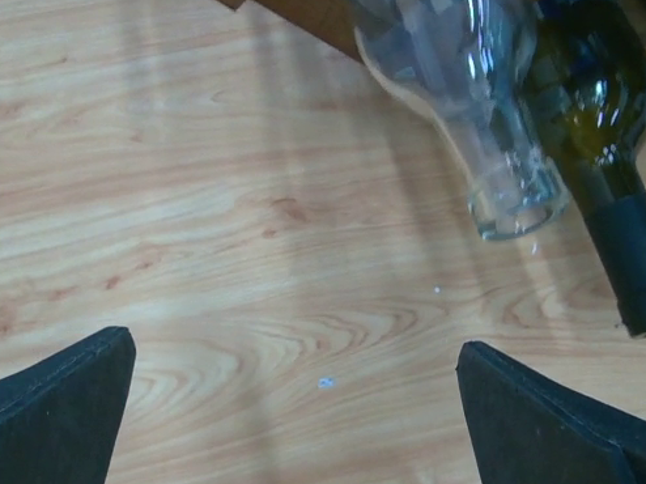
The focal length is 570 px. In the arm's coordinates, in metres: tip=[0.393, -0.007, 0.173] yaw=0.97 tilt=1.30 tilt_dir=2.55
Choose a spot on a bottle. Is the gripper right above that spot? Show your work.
Bottle: pixel (593, 90)
Going straight down, the gripper lands at: (310, 437)
Offset right in the picture ≈ 0.127 m
Offset up in the picture ≈ 0.133 m
Picture right, in the arm's axes = (cos(yaw), sin(yaw)) = (cos(0.97), sin(0.97)) = (0.565, 0.825)
Picture up, in the arm's axes = (-sin(yaw), cos(yaw)) = (-0.825, 0.565)
Move = offset right × picture right + offset up × picture up = 0.127 × (0.565, 0.825) + 0.133 × (-0.825, 0.565) = (-0.038, 0.180) m
New position = tip + move = (0.393, -0.007) + (-0.038, 0.180) = (0.355, 0.173) m
Length of the move = √((-0.038)² + 0.180²) = 0.184 m
Lined up (within 0.02 m)? 0.184 ≥ 0.02, so no
